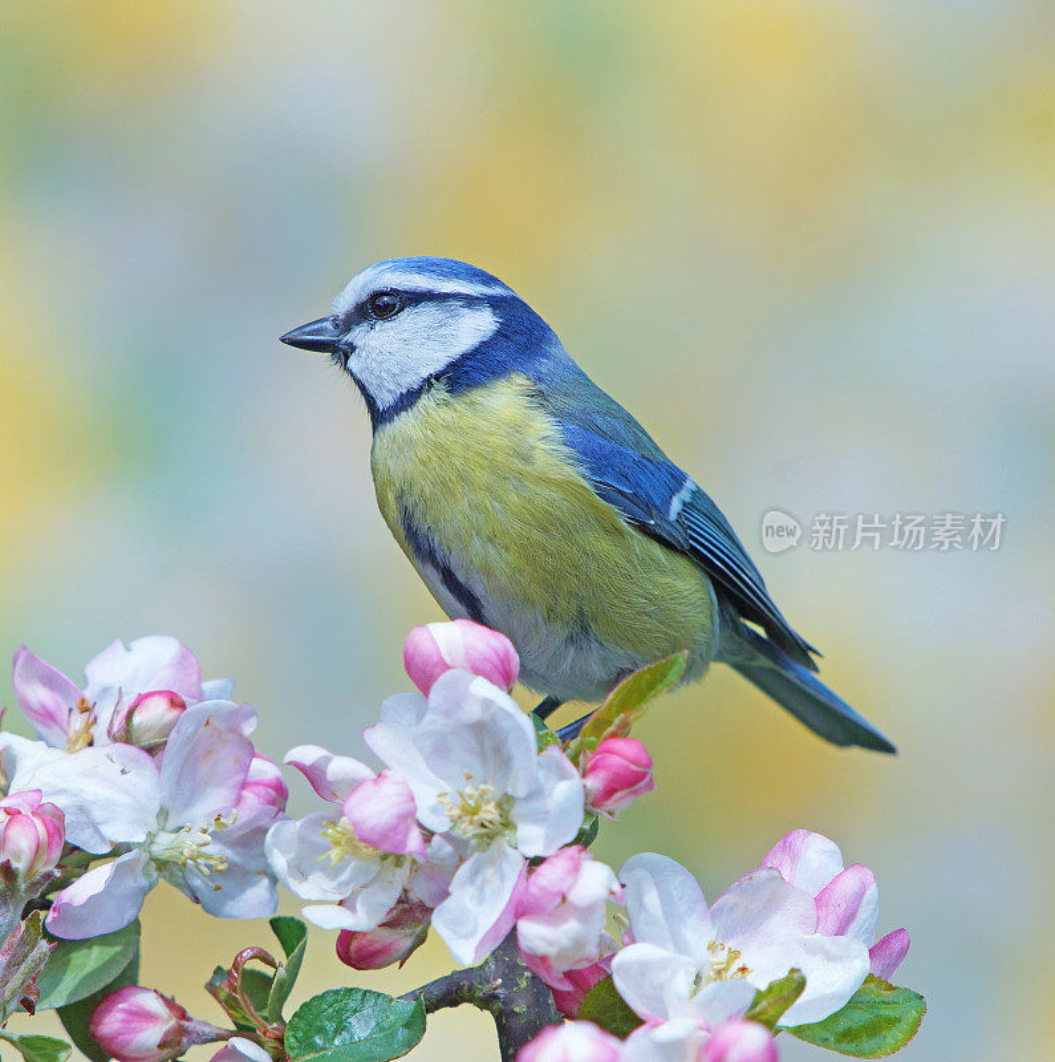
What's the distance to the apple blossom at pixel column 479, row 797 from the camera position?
26.2cm.
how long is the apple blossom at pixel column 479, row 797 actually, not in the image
3.9cm.
